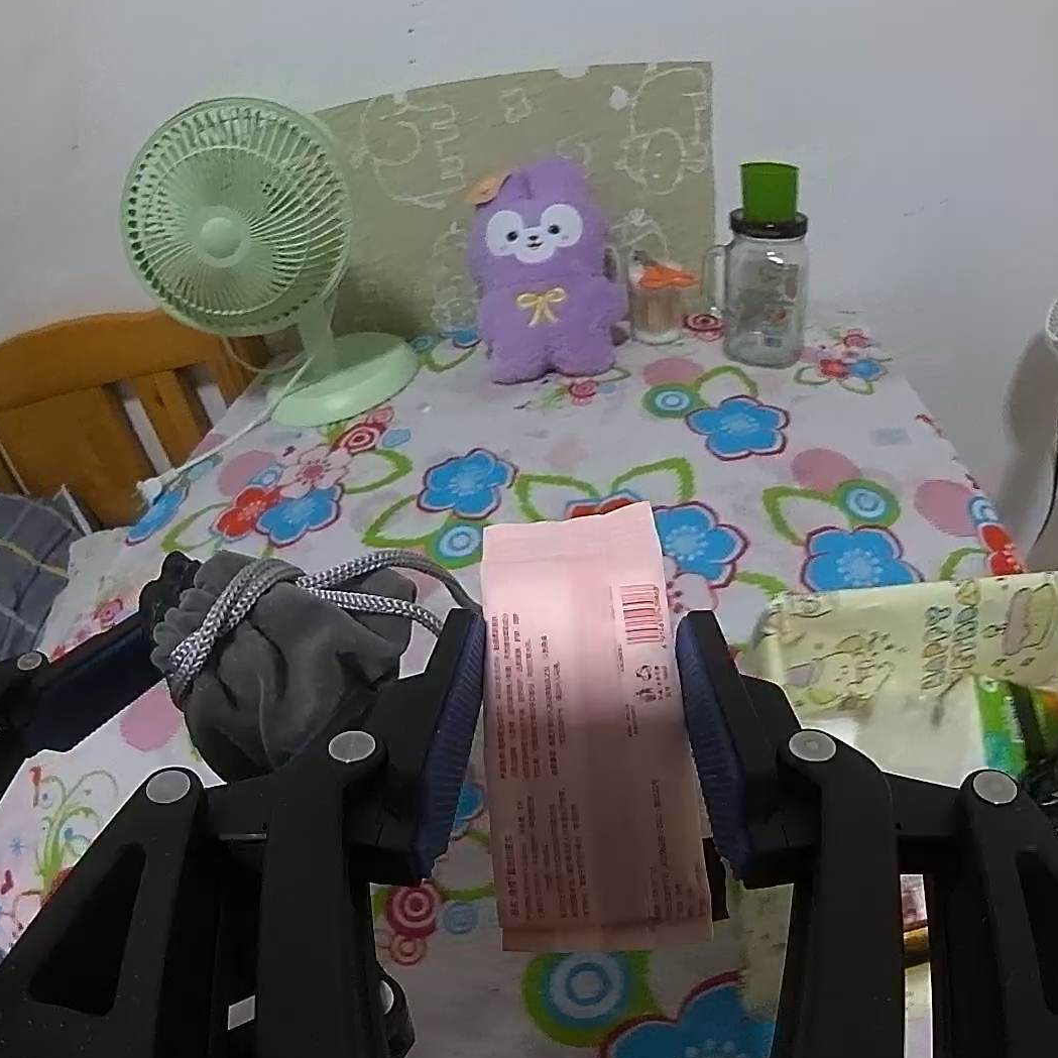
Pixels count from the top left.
If the small cup seen at (657,303) gets picked up only if it is not farther from the camera than the pouch seen at (282,669), does the small cup seen at (657,303) get picked up?
A) yes
B) no
B
A person facing the same way as the camera: which side of the pink packet seen at (586,727) is the green pack seen at (1012,720) on for them, right or left?
A) left
B) right
B
Moving the green fan seen at (238,236) which way, left or right, would make it more off-centre in the picture?
A) right
B) left
B
Suppose the picture is mirrored left-to-right. Is the small cup seen at (657,303) then to the right or left of the green fan seen at (238,236)?
A) right
B) left
B
A curtain drawn sideways across the camera's view hides the pouch seen at (282,669) sooner than the pink packet seen at (586,727). Was it drawn from the left or right?
A) left
B) right
A
